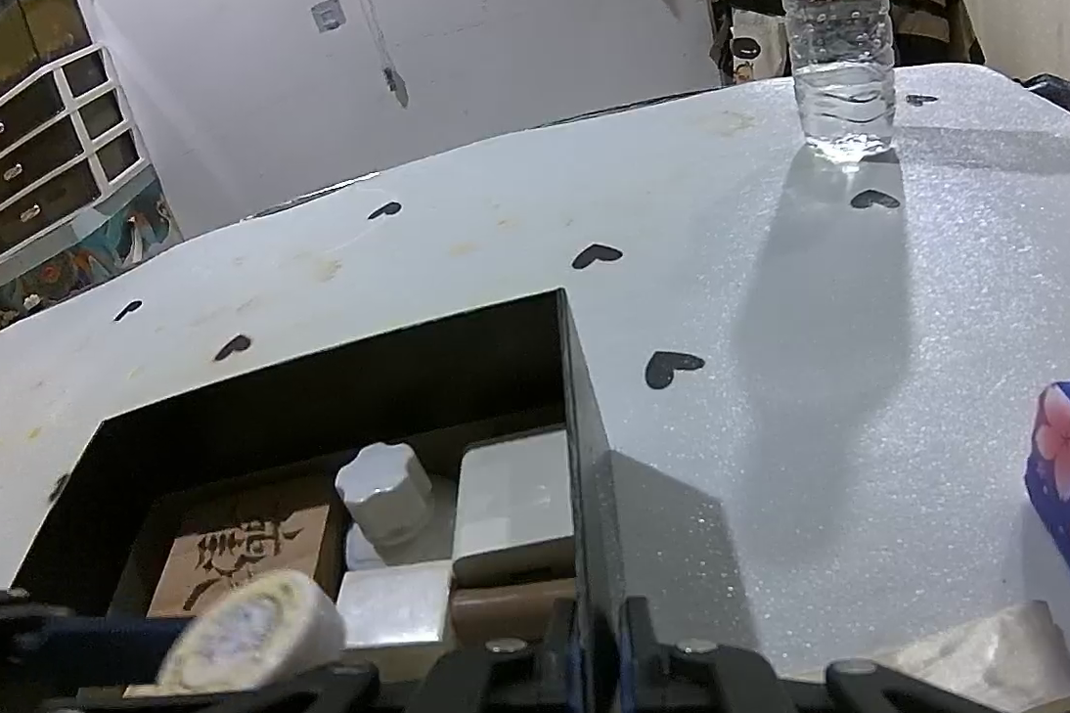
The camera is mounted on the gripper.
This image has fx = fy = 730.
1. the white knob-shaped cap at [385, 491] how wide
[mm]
Roughly 27 millimetres.
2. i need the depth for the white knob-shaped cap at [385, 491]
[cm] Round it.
Roughly 22 centimetres.
